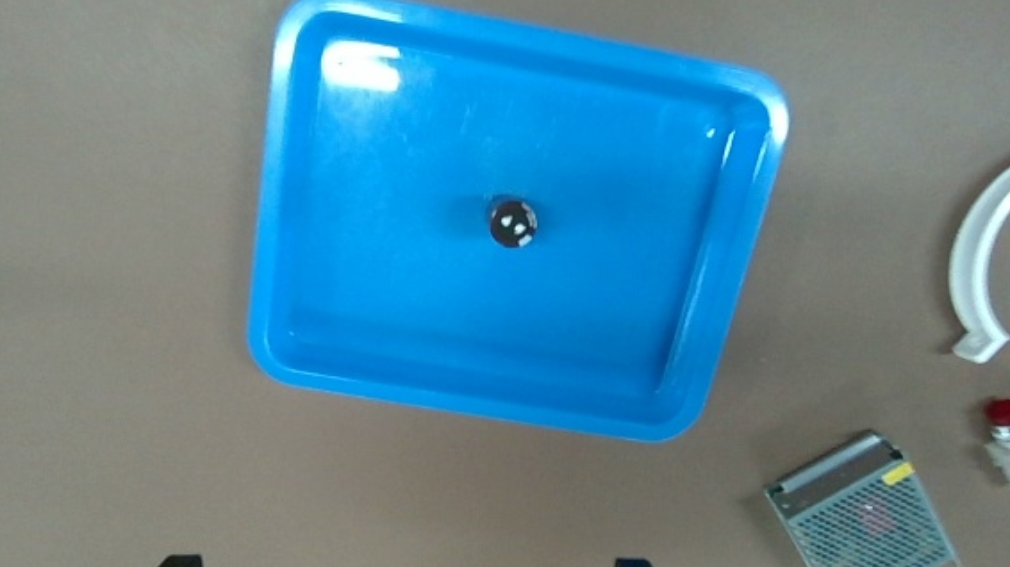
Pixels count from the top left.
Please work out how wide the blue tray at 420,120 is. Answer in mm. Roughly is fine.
331 mm
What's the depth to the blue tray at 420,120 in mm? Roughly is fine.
467 mm
